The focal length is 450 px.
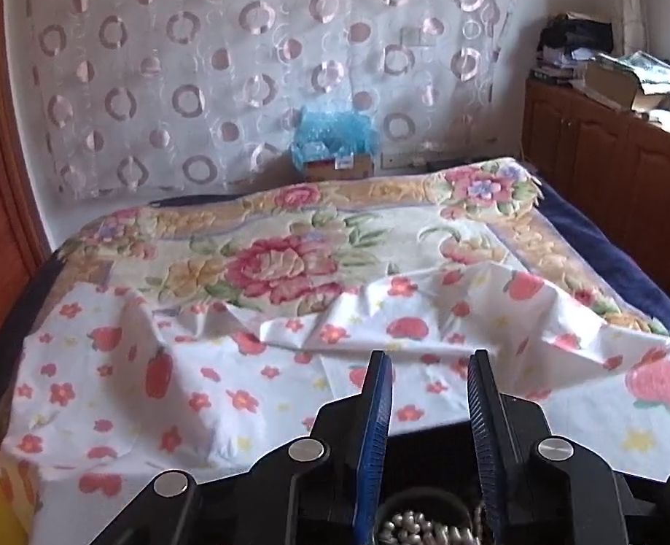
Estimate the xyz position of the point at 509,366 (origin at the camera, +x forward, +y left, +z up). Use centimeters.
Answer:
(70.5, -29.0, -16.2)

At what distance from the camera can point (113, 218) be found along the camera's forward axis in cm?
126.9

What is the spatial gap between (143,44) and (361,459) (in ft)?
6.657

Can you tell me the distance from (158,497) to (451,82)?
212.6 cm

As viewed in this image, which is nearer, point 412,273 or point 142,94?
point 412,273

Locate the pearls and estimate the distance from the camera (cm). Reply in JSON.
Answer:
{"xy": [424, 544], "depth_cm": 24.1}

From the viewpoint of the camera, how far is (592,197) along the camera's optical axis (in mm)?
1666

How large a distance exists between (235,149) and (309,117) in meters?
0.368

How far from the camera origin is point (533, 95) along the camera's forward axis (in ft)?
6.403

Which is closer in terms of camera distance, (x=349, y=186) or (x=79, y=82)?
(x=349, y=186)

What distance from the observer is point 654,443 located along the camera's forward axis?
0.935 ft

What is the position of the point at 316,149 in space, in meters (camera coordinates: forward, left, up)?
(1.944, 0.095, 0.541)

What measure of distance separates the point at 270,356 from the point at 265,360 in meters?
0.016

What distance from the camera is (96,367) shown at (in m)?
0.753

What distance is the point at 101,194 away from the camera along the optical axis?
1939mm

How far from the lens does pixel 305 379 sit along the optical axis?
2.462 feet

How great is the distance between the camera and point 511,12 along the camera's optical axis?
175.7 centimetres

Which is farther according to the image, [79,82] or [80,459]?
[79,82]
